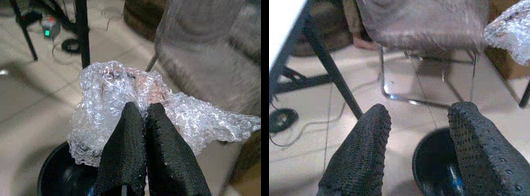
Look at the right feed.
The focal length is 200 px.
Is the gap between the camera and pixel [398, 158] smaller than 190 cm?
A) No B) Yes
B
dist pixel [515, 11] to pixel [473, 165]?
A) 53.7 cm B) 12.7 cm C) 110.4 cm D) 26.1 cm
D
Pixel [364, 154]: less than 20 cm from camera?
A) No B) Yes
B
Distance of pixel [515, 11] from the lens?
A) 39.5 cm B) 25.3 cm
B
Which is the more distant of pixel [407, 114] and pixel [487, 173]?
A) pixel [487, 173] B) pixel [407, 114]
B
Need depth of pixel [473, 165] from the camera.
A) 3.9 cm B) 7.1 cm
B
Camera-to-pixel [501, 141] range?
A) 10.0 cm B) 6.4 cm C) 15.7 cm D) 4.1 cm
B
